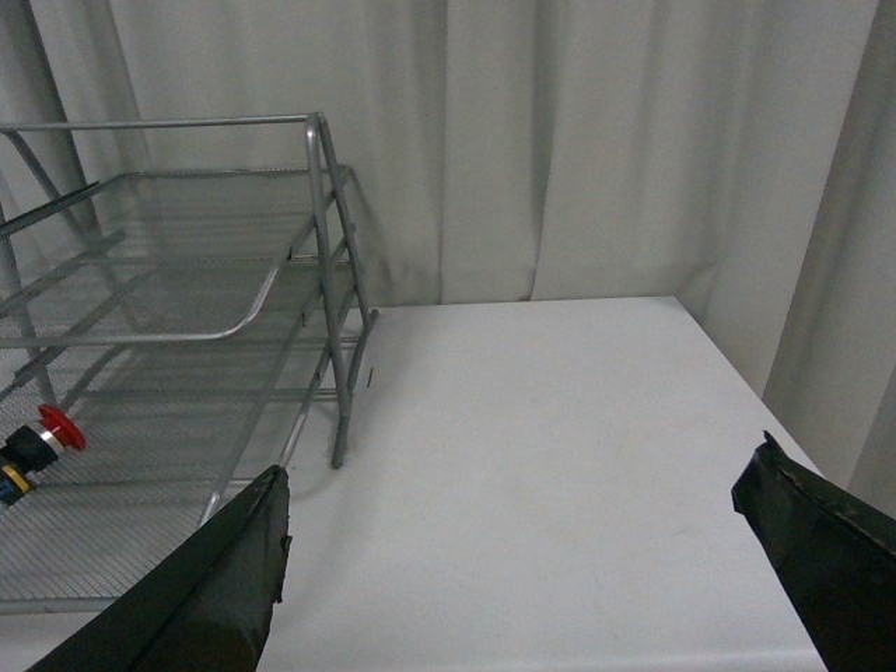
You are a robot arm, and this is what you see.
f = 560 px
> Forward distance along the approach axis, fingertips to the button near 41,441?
19.2 centimetres
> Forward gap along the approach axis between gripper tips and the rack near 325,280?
37.0 centimetres
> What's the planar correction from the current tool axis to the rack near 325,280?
11.6 centimetres to the left, 12.6 centimetres down
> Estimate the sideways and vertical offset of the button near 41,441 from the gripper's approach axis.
26.4 centimetres to the left, 15.7 centimetres down
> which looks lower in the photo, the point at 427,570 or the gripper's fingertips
the point at 427,570
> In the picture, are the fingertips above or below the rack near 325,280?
below
